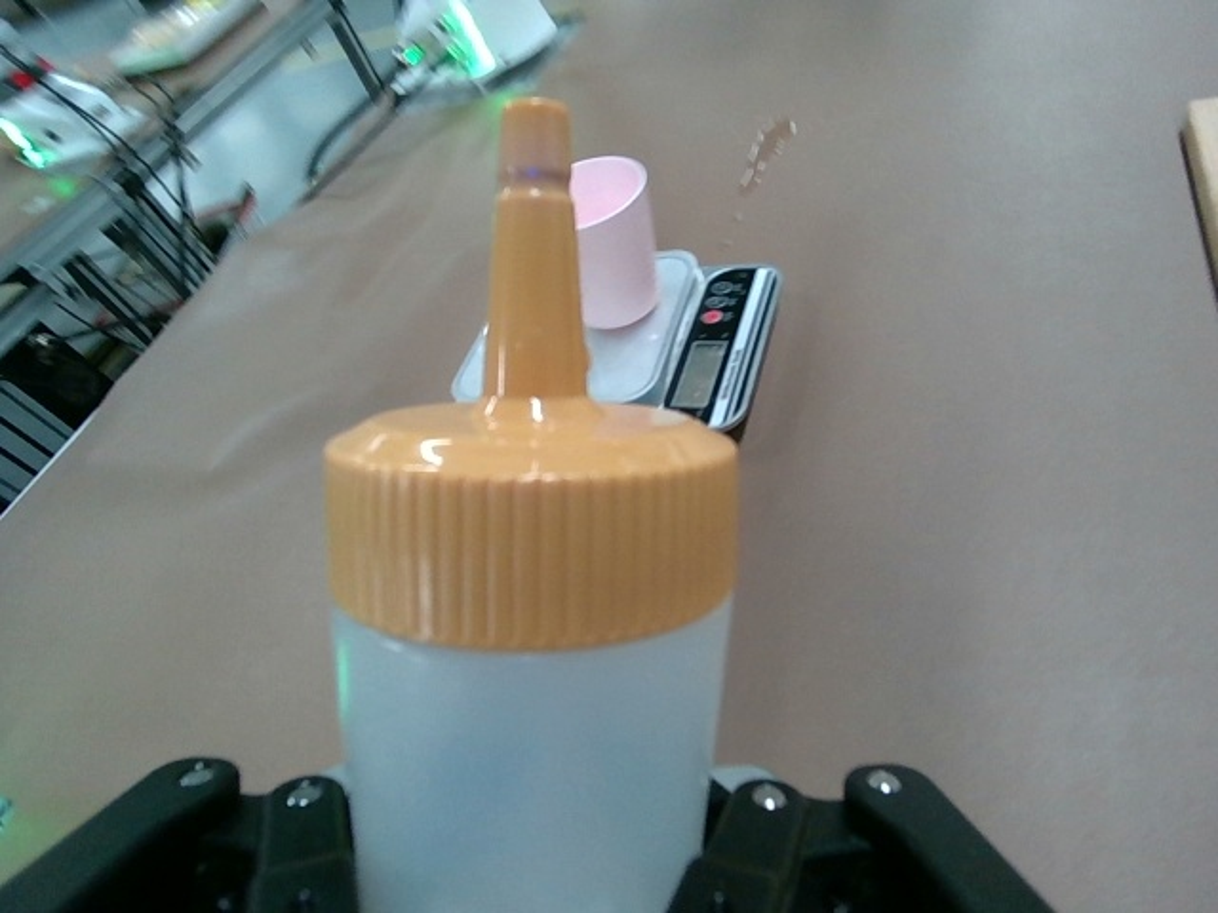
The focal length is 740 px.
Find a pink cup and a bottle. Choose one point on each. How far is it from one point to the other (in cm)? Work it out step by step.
Pink cup: pixel (619, 286), depth ≈ 44.1 cm
Bottle: pixel (535, 537), depth ≈ 7.1 cm
Gap in the image plane ≈ 11.2 cm
Depth gap = 44.1 - 7.1 = 37.0 cm
Straight-line distance = √(gap in the image plane² + depth gap²) = √(11.2² + 37.0²) = 38.7 cm
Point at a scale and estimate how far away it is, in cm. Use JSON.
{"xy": [691, 360], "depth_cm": 45.6}
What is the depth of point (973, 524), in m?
0.35
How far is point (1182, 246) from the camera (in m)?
0.42
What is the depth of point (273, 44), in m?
1.55
